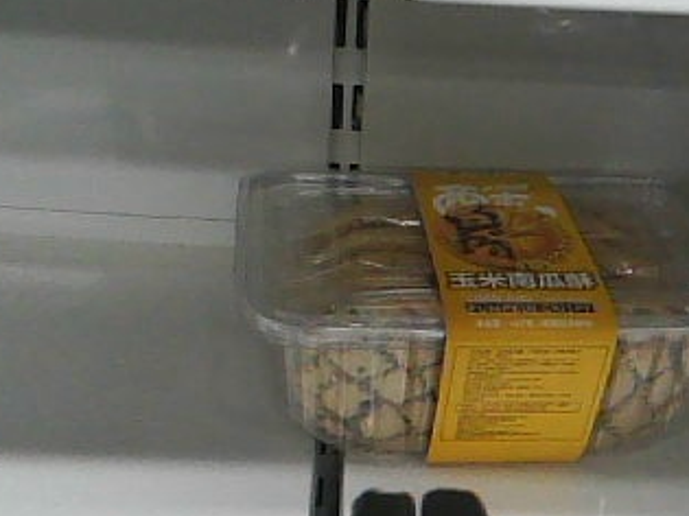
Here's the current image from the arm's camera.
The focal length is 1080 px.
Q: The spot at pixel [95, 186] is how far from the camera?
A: 0.655 meters
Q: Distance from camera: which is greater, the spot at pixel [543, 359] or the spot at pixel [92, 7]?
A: the spot at pixel [92, 7]
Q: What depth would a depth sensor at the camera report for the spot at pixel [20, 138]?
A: 0.643 meters
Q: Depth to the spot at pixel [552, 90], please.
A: 0.613 meters
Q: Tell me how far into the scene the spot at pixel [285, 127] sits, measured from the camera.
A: 0.632 meters
